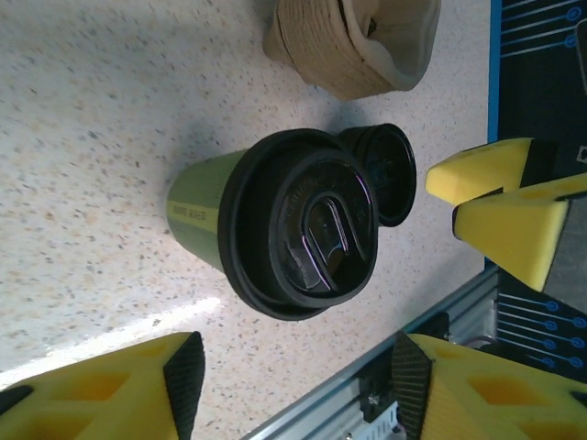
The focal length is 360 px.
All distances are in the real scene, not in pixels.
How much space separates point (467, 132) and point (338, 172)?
17.85 inches

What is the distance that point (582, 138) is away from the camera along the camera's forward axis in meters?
0.54

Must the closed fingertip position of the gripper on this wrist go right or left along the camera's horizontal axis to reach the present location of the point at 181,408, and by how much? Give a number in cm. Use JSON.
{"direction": "left", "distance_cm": 2.6}

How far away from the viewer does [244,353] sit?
0.30 m

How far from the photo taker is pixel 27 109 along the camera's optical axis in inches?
7.32

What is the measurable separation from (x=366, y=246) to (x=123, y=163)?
0.15m

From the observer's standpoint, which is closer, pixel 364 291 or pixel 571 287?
pixel 571 287

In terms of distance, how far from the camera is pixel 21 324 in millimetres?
193

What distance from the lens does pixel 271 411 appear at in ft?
1.06

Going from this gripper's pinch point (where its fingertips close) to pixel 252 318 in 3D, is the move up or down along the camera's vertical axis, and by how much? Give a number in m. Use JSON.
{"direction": "down", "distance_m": 0.048}

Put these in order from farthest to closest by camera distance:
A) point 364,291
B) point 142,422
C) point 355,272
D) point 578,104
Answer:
1. point 578,104
2. point 364,291
3. point 355,272
4. point 142,422

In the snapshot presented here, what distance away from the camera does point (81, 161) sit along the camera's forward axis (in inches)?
8.04

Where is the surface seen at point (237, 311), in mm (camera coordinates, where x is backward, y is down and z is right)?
(-287, 74, -45)

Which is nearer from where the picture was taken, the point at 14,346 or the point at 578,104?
the point at 14,346

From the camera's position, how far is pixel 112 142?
0.21 meters

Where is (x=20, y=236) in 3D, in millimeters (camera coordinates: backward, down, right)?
(-189, 9, -146)

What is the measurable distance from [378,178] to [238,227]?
217 mm

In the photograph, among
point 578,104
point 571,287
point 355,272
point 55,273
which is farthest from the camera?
point 578,104

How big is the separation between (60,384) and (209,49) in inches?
9.41

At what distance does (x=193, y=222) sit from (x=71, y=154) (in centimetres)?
8.4

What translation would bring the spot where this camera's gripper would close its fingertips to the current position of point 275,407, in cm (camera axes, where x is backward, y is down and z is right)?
(-23.2, 13.8, -1.8)

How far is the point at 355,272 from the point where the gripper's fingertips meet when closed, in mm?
85

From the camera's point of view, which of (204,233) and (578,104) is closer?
(204,233)

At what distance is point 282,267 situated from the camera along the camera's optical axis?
0.475ft

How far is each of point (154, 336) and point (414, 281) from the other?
1.110 feet

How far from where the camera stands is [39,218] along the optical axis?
194 millimetres

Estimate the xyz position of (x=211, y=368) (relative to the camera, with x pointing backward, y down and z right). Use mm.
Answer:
(-276, 116, -64)
